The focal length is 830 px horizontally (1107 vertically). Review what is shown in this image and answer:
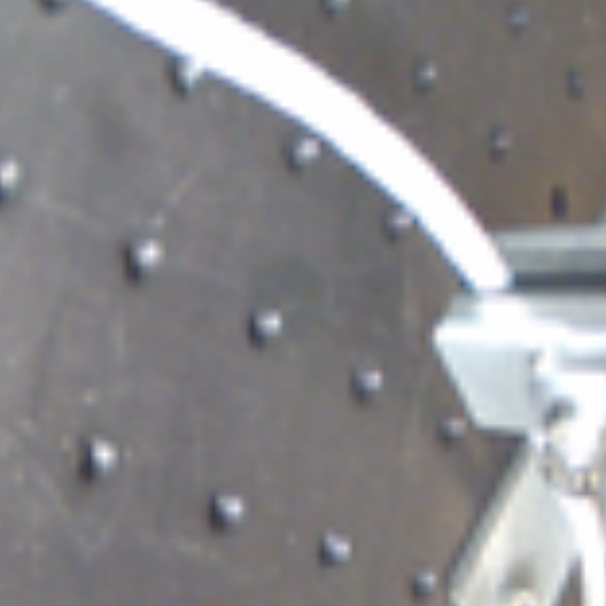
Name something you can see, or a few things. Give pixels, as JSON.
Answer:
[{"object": "cord", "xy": [260, 66]}]

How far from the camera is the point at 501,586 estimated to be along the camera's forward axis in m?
0.18

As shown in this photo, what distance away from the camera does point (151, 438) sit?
0.14 meters

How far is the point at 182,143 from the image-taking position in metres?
0.14

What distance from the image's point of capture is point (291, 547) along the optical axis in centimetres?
15.1

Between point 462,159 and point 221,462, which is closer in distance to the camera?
point 221,462

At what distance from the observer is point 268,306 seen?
0.488 feet

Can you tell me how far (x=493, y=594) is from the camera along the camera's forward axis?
0.18m

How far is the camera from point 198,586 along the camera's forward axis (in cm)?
13.9

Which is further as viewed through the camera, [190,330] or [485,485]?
[485,485]

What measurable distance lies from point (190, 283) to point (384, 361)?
4.5 cm

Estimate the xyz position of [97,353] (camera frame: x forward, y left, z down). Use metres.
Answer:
(0.129, 0.033, 0.006)

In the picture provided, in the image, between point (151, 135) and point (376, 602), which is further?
point (376, 602)

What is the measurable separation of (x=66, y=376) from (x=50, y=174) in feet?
0.08

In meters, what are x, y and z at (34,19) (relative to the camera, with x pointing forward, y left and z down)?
(0.124, 0.042, -0.034)

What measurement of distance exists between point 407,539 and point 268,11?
84mm

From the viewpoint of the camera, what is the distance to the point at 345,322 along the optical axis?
159 mm
